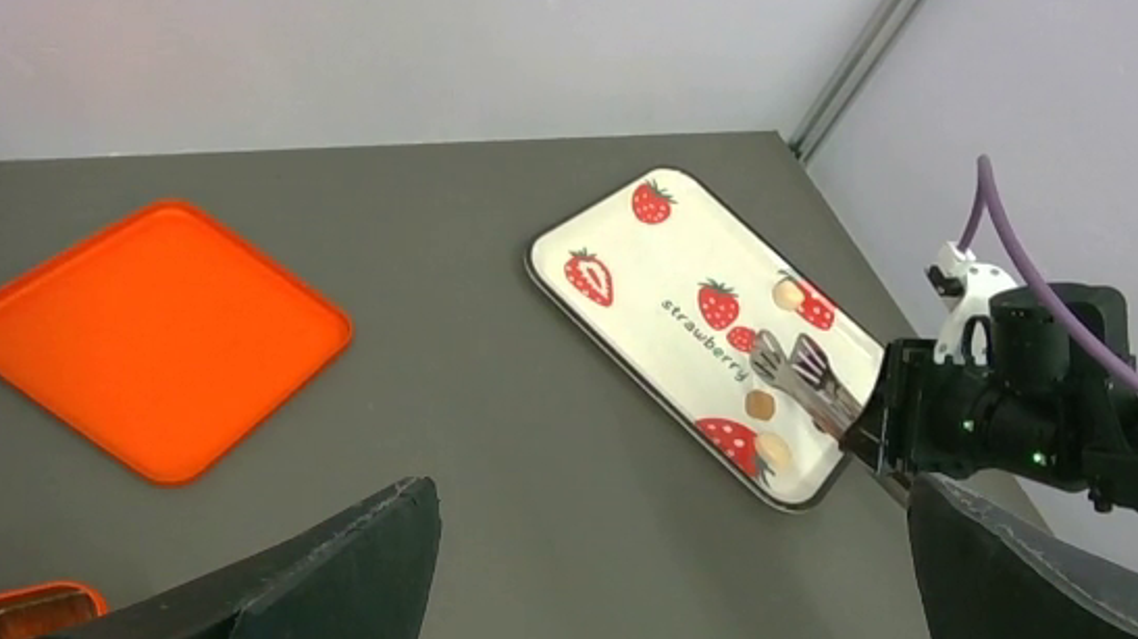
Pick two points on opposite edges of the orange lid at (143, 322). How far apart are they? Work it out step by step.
Real size: about 18.7 cm
Opposite edges: (53, 259), (269, 412)
Size in the image = sqrt((269 - 53)^2 + (412 - 259)^2) = 265 px
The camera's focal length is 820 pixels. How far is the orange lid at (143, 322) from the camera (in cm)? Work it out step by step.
Depth = focal length * real size / size in the image = 820 * 18.7 / 265 = 57.9 cm
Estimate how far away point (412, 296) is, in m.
0.68
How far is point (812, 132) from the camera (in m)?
1.04
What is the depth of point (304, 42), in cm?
63.6
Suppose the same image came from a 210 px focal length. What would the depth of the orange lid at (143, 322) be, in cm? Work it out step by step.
Depth = focal length * real size / size in the image = 210 * 18.7 / 265 = 14.8 cm
